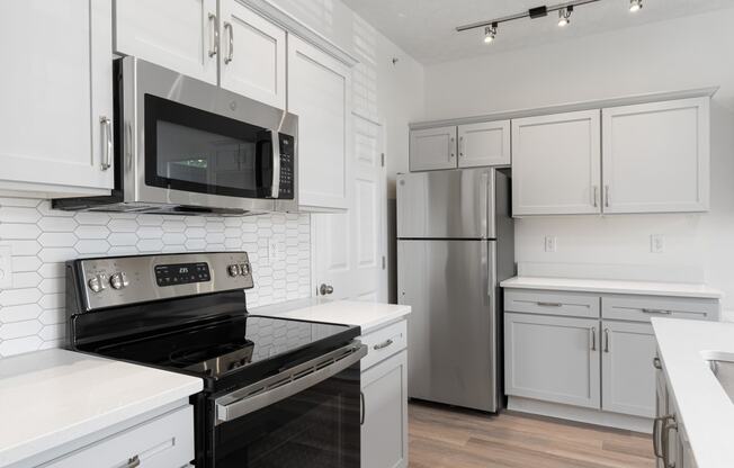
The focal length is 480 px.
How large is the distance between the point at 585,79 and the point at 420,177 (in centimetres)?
148

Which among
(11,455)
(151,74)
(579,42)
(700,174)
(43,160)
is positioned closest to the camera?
(11,455)

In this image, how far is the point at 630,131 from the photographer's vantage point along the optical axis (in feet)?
10.1

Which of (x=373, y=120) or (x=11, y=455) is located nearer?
(x=11, y=455)

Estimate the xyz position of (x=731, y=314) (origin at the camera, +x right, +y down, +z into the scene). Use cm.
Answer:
(230, 51, 302)

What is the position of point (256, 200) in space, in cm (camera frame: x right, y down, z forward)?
(-40, -12, 173)

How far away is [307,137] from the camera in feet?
6.78

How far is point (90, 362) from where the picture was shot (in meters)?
1.29

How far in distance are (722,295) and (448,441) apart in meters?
1.77

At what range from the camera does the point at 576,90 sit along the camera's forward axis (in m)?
3.59

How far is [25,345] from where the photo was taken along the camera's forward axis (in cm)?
137

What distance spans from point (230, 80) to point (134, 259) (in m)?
0.69

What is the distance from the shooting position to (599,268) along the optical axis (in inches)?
136

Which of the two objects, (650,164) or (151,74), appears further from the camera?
(650,164)

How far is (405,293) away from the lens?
3.42m

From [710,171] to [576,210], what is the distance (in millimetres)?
911

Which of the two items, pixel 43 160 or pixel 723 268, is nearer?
pixel 43 160

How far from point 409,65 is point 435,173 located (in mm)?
1137

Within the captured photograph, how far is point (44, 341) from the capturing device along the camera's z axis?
4.65ft

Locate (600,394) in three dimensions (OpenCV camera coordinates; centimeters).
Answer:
(147, 101, 300)

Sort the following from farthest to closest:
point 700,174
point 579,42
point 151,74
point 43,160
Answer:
point 579,42 > point 700,174 > point 151,74 > point 43,160

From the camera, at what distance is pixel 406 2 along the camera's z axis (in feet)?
9.75

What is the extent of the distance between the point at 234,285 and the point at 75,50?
103 cm
